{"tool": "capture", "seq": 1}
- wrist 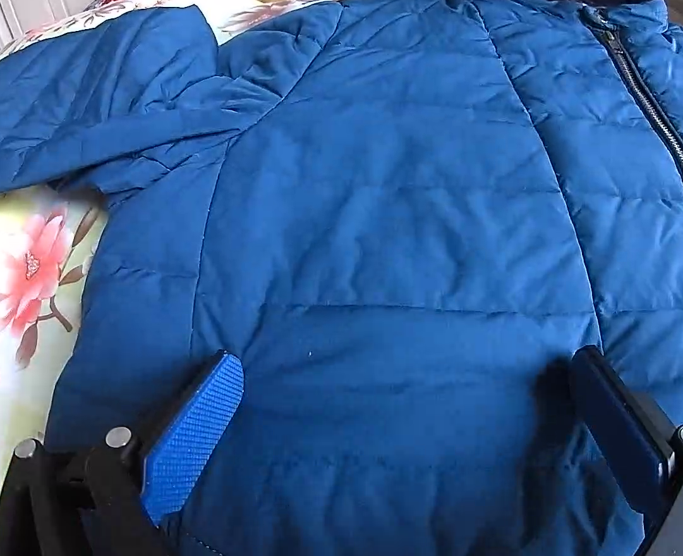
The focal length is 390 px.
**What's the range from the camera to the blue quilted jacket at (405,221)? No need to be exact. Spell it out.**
Five inches

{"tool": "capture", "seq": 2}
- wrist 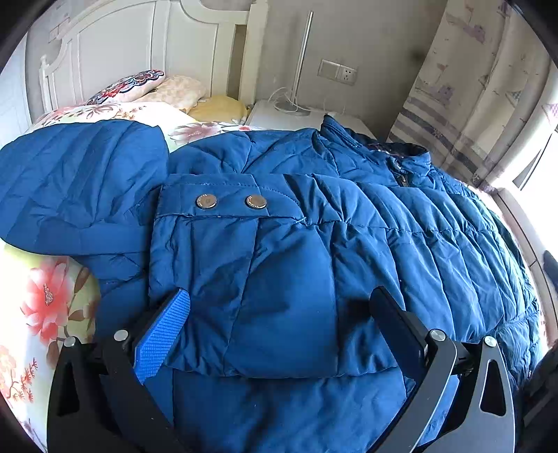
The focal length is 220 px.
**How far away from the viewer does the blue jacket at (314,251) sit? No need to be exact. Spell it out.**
Five inches

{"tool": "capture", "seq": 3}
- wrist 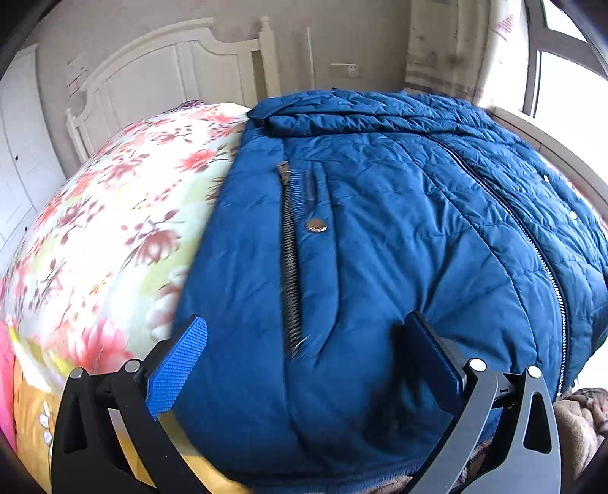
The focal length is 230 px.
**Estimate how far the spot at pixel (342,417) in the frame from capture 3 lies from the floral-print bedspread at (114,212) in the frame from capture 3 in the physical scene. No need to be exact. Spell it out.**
Eleven inches

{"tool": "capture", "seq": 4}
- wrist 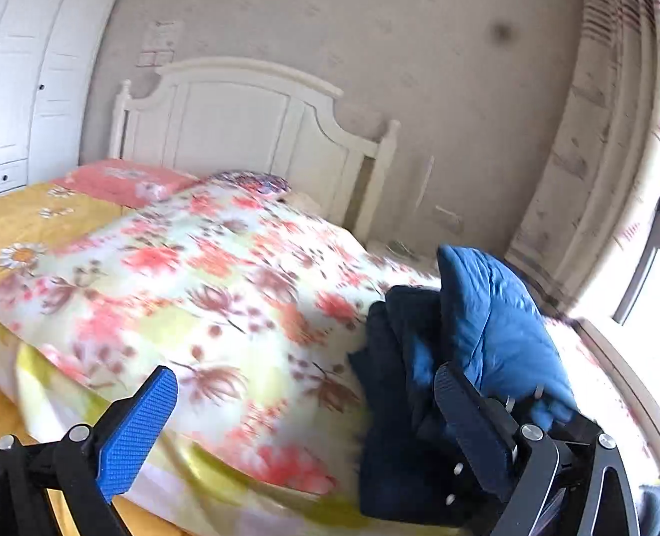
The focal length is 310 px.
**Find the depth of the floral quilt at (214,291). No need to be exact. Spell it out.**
Fourteen inches

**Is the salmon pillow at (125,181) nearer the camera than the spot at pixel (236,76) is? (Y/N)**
Y

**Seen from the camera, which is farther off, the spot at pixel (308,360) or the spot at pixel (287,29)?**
The spot at pixel (287,29)

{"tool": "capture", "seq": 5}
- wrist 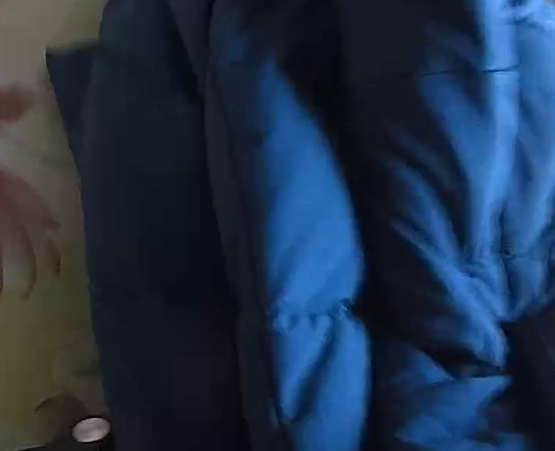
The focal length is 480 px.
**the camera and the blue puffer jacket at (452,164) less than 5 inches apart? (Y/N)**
Y

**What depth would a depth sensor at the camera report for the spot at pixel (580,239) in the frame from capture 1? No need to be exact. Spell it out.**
Four inches

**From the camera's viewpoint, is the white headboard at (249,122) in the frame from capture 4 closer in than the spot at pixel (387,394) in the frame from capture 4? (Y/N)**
N

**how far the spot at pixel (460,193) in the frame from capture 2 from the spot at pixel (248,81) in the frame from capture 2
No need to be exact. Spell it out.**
Thirty-four inches

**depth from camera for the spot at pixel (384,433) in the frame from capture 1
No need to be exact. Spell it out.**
Four inches

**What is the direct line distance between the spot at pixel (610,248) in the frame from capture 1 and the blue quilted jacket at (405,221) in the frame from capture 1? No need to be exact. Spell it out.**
Three inches

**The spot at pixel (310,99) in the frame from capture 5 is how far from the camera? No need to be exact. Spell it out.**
Three inches

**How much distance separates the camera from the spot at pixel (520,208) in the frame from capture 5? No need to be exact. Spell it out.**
Three inches

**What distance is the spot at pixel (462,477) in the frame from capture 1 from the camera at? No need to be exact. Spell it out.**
Three inches

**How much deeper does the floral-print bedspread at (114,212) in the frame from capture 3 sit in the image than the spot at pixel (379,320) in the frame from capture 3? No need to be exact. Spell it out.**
Four inches

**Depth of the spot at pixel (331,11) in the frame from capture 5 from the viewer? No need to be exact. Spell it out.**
Four inches

